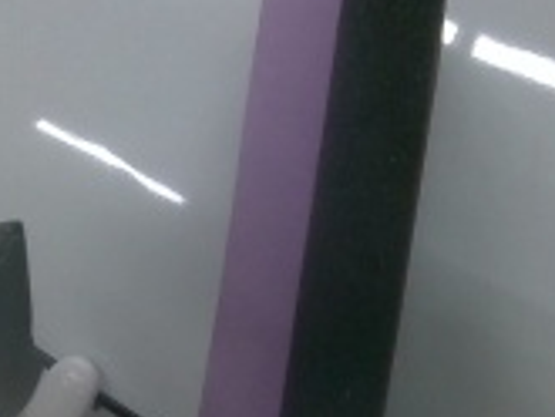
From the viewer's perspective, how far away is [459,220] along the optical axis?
15.2cm

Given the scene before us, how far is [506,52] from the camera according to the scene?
152 mm

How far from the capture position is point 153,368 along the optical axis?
16.2 centimetres

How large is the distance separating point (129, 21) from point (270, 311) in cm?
8.9

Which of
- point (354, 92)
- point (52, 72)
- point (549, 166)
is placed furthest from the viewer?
point (52, 72)

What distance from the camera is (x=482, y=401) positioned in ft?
0.489

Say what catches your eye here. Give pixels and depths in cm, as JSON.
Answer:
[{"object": "whiteboard eraser", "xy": [317, 284], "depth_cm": 10.9}]

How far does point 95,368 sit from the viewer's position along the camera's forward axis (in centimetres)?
16.4

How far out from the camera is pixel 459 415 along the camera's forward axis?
5.89 inches

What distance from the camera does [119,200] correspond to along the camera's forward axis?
0.166 metres

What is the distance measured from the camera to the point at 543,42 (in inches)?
5.92

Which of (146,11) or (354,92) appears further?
(146,11)

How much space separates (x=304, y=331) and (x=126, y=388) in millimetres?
69

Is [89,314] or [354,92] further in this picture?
[89,314]

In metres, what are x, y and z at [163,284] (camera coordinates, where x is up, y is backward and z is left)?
(-0.017, -0.162, 0.026)

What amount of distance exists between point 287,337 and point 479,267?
0.057 metres

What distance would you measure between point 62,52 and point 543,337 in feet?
0.406

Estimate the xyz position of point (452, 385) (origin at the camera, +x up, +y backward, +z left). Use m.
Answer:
(-0.036, -0.150, -0.035)
